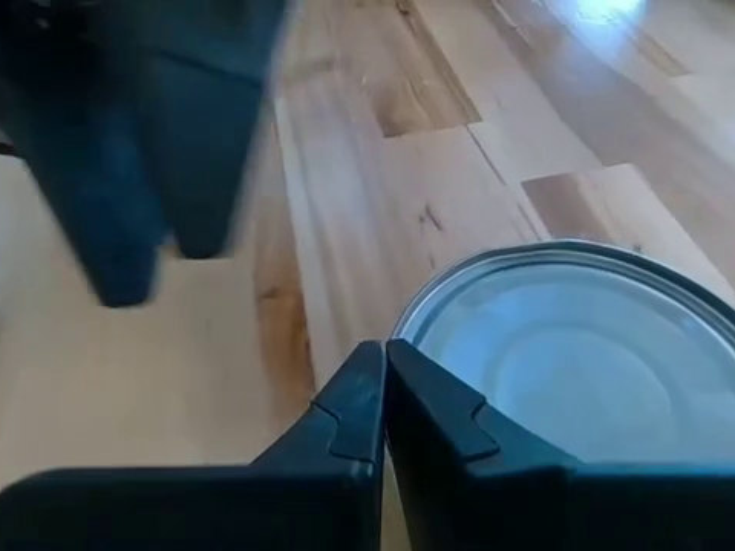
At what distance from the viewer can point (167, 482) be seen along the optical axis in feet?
0.11

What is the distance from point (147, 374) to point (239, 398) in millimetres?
32

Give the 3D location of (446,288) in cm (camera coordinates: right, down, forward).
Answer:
(2.3, 0.4, 15.0)

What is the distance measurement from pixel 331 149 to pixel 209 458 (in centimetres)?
13.4

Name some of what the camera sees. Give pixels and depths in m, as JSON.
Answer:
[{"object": "tin", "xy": [608, 360], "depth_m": 0.137}]

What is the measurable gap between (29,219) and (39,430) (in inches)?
3.90

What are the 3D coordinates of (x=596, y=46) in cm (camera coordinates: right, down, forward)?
(11.2, -11.3, 25.0)

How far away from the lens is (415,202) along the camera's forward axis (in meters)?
0.19

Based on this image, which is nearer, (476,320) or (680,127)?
(476,320)

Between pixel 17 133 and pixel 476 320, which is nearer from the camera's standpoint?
pixel 17 133

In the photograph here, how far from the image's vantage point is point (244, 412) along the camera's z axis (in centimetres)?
14.1

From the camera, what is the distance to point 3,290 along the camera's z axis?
0.570ft

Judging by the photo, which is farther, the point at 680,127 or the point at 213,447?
the point at 680,127

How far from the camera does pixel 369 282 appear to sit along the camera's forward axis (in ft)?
0.55

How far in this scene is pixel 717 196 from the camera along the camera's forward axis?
0.18m

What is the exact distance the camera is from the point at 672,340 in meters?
0.14

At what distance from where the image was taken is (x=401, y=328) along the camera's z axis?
0.472ft
